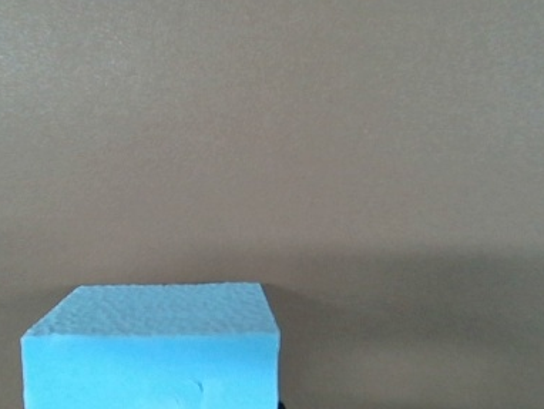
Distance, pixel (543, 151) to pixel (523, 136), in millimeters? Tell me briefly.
Estimated: 8 mm.
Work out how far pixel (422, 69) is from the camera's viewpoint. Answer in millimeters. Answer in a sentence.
I'd say 184 mm.
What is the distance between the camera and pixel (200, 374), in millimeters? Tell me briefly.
Looks like 117 mm.
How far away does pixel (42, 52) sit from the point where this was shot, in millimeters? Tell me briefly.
Approximately 175 mm.
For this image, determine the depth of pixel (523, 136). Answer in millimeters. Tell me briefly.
About 188 mm from the camera.
